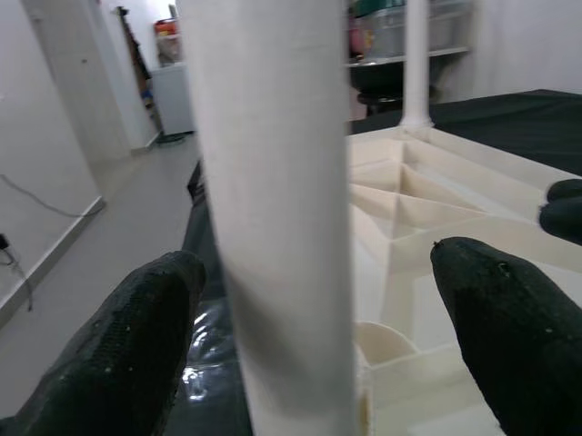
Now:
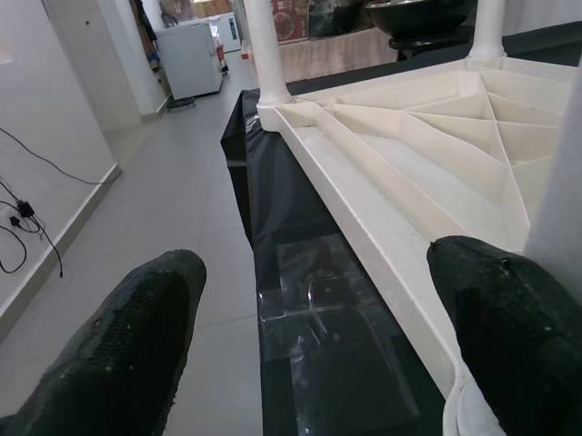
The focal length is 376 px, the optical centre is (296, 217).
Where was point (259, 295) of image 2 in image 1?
hidden
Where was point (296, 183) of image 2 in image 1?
hidden
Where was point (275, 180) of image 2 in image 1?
[205, 238]
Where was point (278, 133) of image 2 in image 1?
hidden
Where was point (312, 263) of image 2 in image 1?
[207, 322]
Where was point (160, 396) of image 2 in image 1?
on the gripper
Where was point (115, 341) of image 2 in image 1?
on the gripper
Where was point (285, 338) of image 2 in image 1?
hidden
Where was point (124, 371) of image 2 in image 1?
on the gripper
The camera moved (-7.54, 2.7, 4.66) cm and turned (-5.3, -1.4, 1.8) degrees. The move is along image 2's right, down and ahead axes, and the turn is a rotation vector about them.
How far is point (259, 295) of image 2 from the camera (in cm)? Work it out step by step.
Same point in image 1: hidden, so can't triangulate
Estimated depth ≈ 25.4 cm
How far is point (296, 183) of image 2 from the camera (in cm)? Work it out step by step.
Same point in image 1: hidden, so can't triangulate
Estimated depth ≈ 38.6 cm
